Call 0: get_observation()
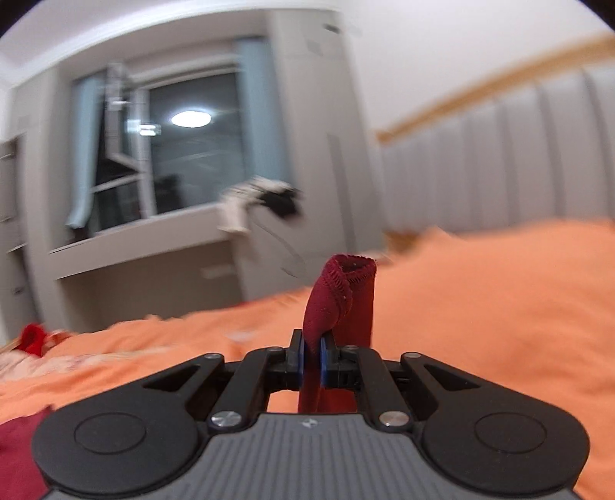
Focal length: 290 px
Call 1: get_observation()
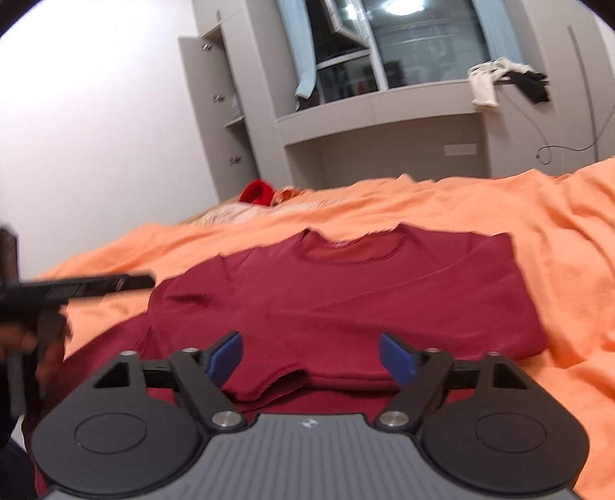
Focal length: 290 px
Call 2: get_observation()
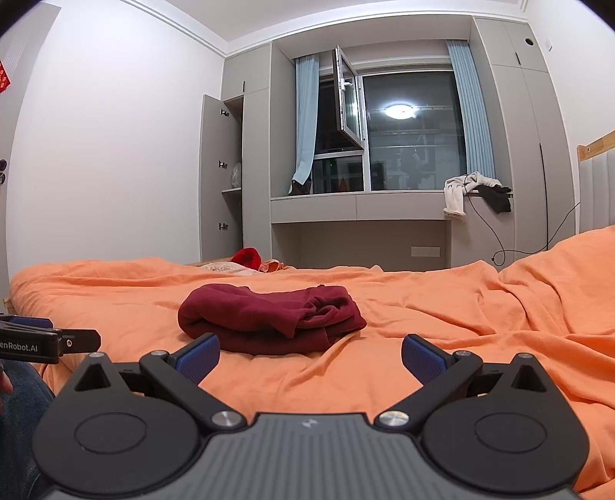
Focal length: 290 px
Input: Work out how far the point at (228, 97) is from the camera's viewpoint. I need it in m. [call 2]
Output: ~2.14 m
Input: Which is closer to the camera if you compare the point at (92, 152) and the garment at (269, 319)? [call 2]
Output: the garment at (269, 319)
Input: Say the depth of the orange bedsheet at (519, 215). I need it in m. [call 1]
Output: ~0.33 m
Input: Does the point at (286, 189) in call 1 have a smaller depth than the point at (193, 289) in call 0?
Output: yes
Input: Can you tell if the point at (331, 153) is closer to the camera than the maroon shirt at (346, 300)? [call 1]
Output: no
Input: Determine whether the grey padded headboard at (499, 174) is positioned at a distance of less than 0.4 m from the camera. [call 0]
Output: no
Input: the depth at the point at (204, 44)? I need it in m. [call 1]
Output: ~1.67 m
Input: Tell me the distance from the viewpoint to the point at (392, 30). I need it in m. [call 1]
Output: ~1.67 m
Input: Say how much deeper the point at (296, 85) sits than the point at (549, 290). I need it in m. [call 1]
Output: ~1.71 m
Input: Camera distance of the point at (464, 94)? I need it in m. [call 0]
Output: ~0.67 m
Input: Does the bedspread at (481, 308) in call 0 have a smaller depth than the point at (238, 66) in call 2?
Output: yes
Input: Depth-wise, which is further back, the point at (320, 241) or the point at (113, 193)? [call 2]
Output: the point at (320, 241)
